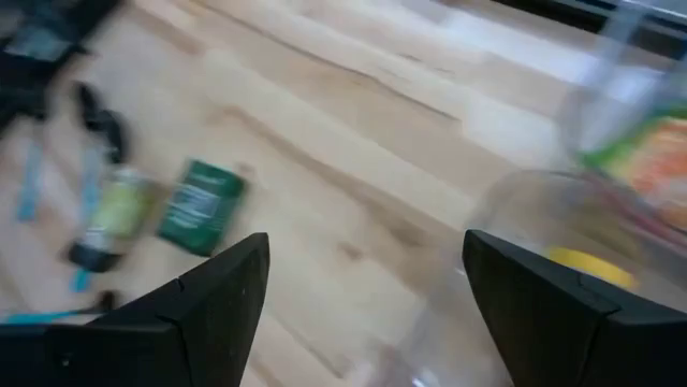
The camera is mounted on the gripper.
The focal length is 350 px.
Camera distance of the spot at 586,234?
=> 25.2 cm.
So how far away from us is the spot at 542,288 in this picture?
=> 7.8 cm.
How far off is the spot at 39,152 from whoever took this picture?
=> 45.6 cm.
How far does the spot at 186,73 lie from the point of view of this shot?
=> 42.6 cm.
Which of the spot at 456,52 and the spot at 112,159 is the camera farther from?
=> The spot at 112,159.
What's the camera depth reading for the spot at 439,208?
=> 28.9 cm.
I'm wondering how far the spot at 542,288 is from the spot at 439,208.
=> 21.4 cm.
